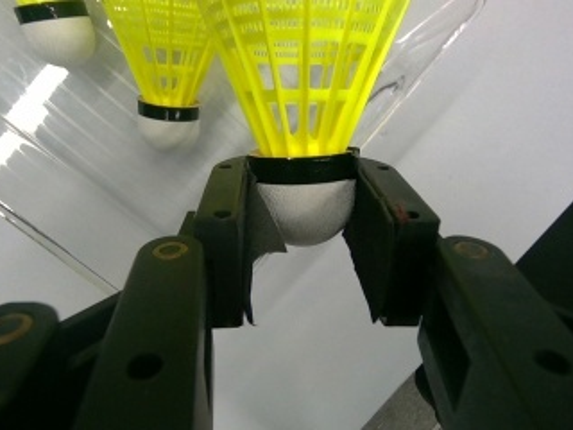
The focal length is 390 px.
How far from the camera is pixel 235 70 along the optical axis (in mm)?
94

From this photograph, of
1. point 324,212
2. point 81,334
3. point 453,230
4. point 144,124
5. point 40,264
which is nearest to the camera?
point 81,334

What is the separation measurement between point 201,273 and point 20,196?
165 mm

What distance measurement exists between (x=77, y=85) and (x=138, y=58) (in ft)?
0.170

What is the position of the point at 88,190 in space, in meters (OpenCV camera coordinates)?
(-0.098, -0.012, 0.191)

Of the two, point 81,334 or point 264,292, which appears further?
point 264,292

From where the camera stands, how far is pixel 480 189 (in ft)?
0.716

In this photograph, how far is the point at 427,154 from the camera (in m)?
0.210

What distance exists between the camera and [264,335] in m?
0.216

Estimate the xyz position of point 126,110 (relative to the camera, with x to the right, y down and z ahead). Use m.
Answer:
(-0.078, -0.051, 0.187)

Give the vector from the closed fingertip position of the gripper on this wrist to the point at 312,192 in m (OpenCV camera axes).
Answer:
(0.003, -0.001, -0.011)

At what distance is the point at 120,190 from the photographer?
0.633 ft

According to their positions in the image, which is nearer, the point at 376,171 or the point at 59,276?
the point at 376,171

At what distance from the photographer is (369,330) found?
224mm

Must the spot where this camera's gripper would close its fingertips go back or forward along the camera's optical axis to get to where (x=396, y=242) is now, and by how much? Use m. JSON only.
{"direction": "back", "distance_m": 0.028}

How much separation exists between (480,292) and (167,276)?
54mm

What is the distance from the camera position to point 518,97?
21.2cm

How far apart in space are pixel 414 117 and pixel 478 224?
0.238 feet

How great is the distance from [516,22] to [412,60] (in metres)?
0.060

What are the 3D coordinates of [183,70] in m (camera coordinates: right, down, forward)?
(-0.041, -0.057, 0.154)

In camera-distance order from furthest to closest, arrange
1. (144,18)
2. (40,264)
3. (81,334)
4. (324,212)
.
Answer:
(40,264) > (144,18) > (324,212) > (81,334)

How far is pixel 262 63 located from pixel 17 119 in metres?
0.151

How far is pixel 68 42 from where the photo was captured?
0.507 feet

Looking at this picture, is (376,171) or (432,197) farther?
(432,197)

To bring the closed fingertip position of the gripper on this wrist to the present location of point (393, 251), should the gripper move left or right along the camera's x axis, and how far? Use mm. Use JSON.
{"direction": "right", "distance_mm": 19}

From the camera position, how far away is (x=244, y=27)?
0.088m

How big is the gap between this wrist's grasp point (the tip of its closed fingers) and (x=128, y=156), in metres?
0.119
